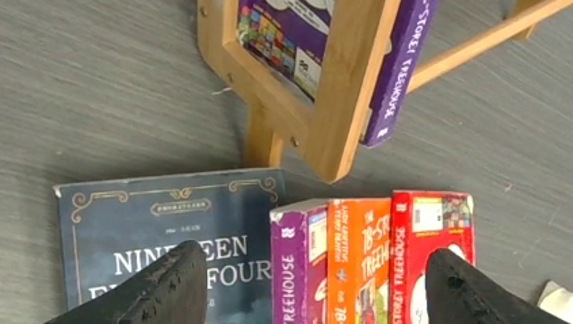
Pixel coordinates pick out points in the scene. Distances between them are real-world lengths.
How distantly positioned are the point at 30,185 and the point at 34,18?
104 millimetres

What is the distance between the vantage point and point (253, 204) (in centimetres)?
40.5

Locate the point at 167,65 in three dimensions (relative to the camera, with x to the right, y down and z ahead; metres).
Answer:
(-0.084, -0.068, 0.423)

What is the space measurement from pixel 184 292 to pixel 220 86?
0.332m

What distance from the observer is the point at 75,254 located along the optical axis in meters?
0.353

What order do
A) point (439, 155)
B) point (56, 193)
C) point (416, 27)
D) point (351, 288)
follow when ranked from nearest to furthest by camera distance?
1. point (416, 27)
2. point (56, 193)
3. point (351, 288)
4. point (439, 155)

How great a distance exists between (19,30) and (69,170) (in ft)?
0.299

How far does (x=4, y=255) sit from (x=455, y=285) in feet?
1.095

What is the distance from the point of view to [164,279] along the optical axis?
0.370 ft

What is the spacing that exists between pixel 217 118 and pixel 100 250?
0.134 meters

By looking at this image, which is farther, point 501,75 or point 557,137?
point 557,137

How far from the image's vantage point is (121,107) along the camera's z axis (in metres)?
0.407

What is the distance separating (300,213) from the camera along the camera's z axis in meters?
0.366

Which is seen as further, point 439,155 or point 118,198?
point 439,155

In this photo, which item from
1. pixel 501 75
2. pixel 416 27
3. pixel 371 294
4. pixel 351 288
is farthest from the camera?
pixel 501 75

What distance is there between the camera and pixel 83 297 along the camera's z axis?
35.5 cm

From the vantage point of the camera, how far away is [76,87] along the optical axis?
0.391 meters

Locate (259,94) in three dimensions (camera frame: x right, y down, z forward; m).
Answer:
(-0.017, -0.044, 0.388)

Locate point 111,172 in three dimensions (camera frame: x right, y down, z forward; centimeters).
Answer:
(-11.7, 0.8, 40.3)

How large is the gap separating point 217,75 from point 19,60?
0.133 meters

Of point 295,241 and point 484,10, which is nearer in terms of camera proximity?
point 295,241

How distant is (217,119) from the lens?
0.443 meters

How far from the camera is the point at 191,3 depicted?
43.2 cm
